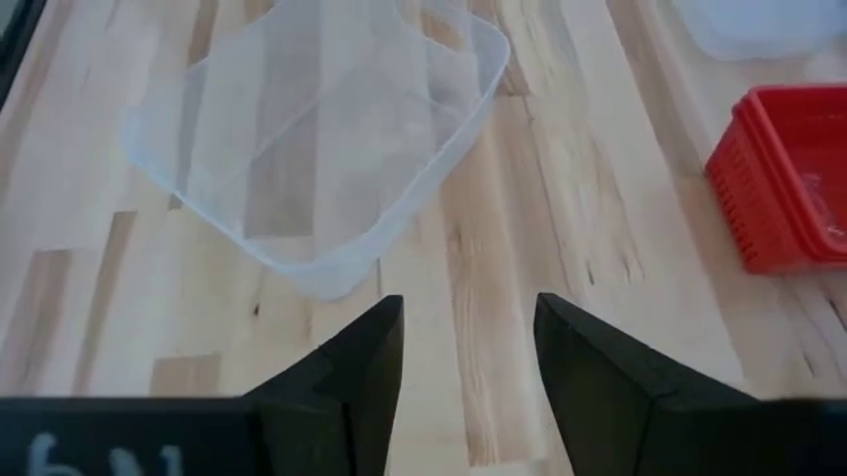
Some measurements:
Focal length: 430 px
Query: Lining up with the red basket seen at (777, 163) — what's the left/right and up/down move for the gripper (centimeters)? Leave out the unit. Positive means right and down.
Result: (19.1, -1.2)
Query: How far into the scene is the red basket, counting from the camera (centimeters)? Leave out the unit.
Result: 24.9
